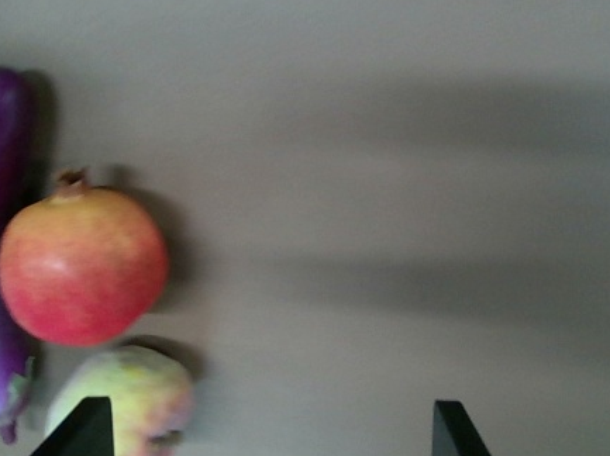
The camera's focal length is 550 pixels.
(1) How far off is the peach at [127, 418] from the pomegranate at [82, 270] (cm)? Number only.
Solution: 9
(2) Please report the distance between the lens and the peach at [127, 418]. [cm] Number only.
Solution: 29
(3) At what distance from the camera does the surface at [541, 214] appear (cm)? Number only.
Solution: 27
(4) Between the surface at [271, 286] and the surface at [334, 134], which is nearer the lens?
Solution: surface at [334, 134]
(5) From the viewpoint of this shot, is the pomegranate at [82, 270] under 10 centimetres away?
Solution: No.
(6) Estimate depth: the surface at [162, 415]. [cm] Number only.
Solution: 30
